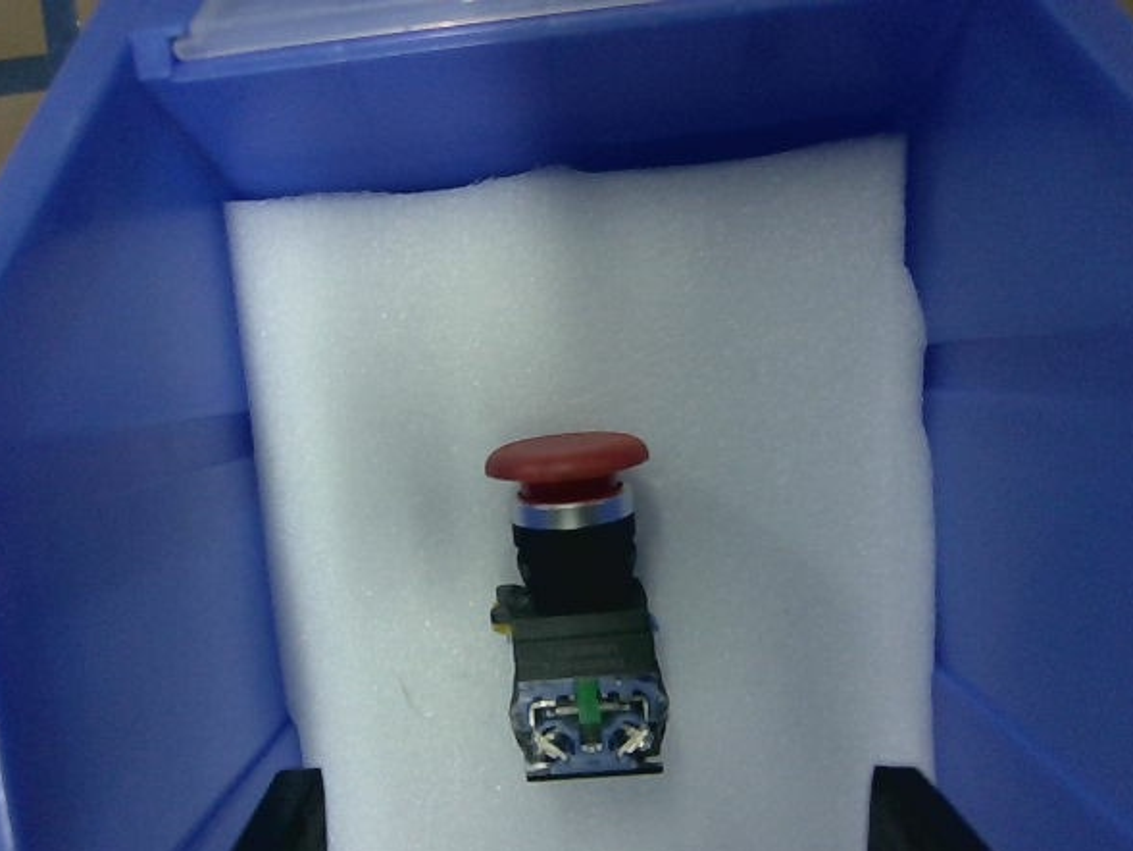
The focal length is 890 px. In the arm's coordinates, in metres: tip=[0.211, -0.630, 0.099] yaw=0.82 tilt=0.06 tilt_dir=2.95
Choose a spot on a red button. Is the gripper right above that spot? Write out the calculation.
Red button: pixel (566, 466)
Going straight down, the gripper lands at: (598, 702)
Offset right in the picture: about -0.007 m
Offset up in the picture: about 0.055 m
Picture right, in the arm's axes = (cos(yaw), sin(yaw)) = (cos(0.82), sin(0.82)) = (0.682, 0.731)
Picture up, in the arm's axes = (-sin(yaw), cos(yaw)) = (-0.731, 0.682)
Move = offset right * picture right + offset up * picture up = -0.007 * (0.682, 0.731) + 0.055 * (-0.731, 0.682) = (-0.045, 0.032) m
New position = tip + move = (0.211, -0.630) + (-0.045, 0.032) = (0.166, -0.598) m
Length of the move = sqrt((-0.045)^2 + 0.032^2) = 0.055 m
Lined up (within 0.02 m)? 0.055 >= 0.02, so no
